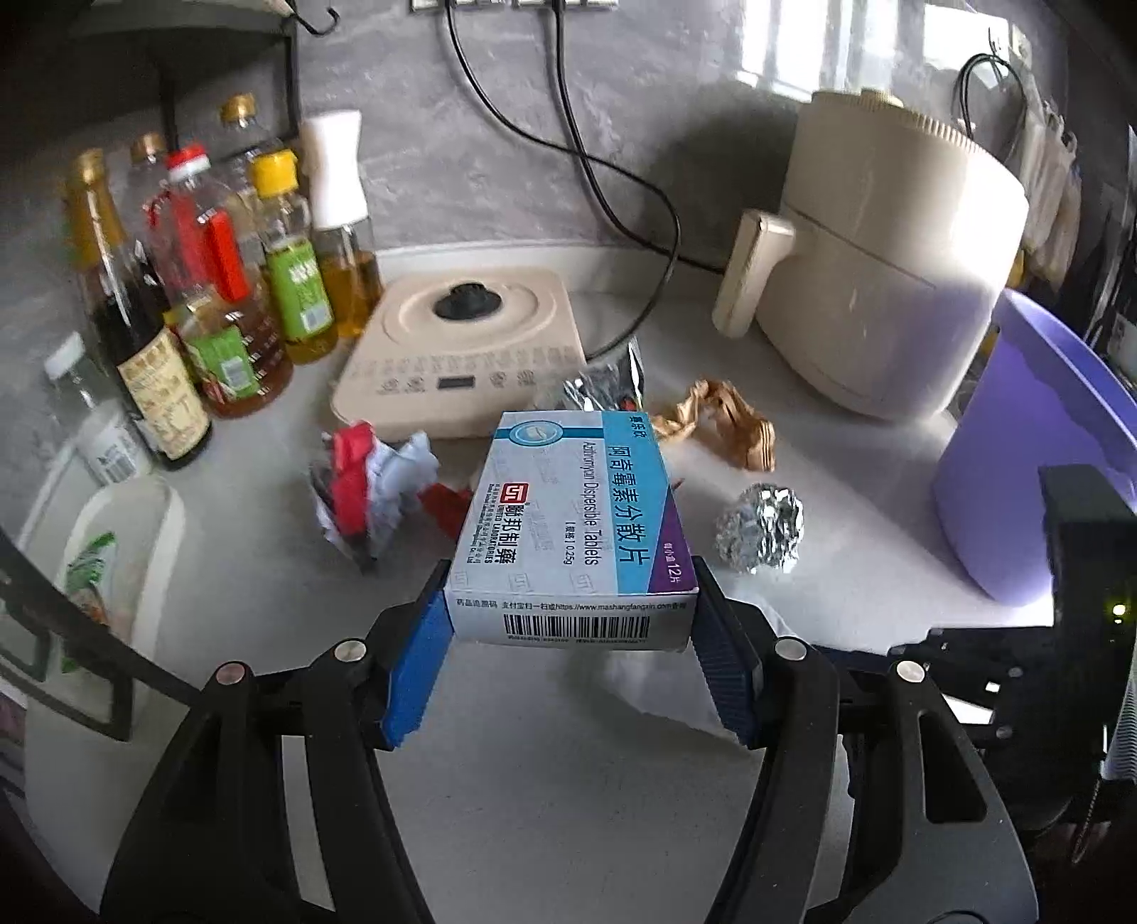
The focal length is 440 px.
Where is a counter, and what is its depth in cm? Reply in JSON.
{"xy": [569, 782], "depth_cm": 14.0}
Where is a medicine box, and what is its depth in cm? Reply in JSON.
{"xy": [569, 527], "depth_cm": 12.1}
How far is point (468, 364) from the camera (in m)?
0.284
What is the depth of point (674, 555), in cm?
11.1
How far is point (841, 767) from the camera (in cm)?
13.3
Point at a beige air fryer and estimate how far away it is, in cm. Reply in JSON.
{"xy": [889, 264], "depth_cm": 21.9}
